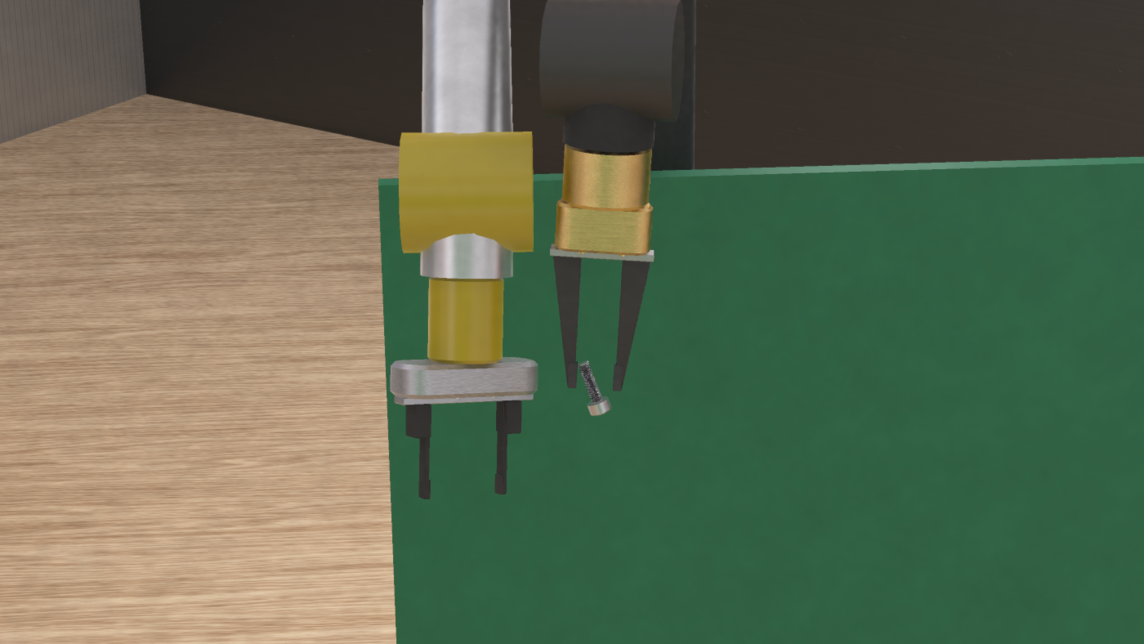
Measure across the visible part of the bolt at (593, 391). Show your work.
Actual span ≈ 4.7 cm
Opposite edges: (582, 361), (602, 413)
Span in pixels = sqrt((602 - 582)^2 + (413 - 361)^2) = 56 px
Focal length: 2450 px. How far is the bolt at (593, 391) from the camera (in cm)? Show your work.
Depth = focal length * actual span / span in pixels = 2450 * 4.7 / 56 = 205.6 cm
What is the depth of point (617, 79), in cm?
195.4
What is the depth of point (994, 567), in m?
2.49
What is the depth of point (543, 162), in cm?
652.9
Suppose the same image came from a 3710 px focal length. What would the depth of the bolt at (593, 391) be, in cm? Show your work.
Depth = focal length * actual span / span in pixels = 3710 * 4.7 / 56 = 311.4 cm
